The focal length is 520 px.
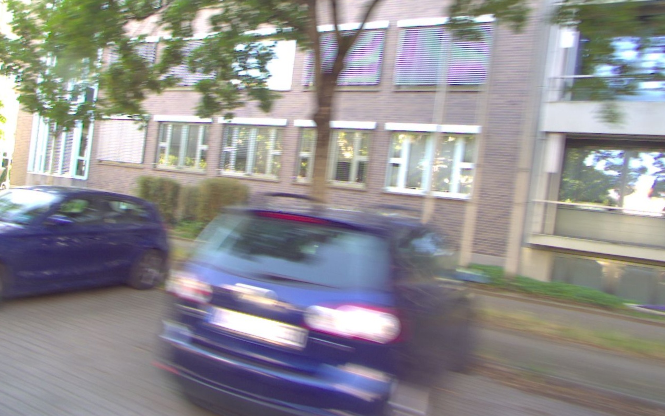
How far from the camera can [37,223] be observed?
5.86 metres

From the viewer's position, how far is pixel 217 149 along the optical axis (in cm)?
2202

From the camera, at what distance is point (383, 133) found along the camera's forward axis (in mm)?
18879

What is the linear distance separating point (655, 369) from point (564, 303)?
180 inches

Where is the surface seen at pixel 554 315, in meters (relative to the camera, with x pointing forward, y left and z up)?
(9.63, -4.02, -1.88)

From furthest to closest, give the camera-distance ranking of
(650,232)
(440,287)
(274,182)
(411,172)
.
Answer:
(274,182) > (411,172) > (650,232) > (440,287)

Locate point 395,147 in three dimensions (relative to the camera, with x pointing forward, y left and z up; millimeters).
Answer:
(18898, -2227, 2088)

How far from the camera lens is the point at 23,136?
27705 mm

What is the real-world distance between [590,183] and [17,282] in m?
15.7

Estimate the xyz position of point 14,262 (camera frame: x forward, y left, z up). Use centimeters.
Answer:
(545, 351, -58)

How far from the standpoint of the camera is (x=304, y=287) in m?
3.02

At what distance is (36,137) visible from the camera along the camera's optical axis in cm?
2625

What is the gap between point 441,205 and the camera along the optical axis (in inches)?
703

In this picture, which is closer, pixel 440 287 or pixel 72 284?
pixel 440 287

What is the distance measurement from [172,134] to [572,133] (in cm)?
1634

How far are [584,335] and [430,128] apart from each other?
36.9 feet

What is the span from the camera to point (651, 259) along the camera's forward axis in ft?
47.0

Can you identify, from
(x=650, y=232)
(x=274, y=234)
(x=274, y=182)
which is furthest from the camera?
(x=274, y=182)

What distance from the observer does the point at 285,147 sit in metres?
20.6

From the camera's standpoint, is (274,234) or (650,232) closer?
(274,234)

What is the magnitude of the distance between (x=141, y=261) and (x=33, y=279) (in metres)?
1.76

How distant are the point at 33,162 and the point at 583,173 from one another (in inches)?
1001
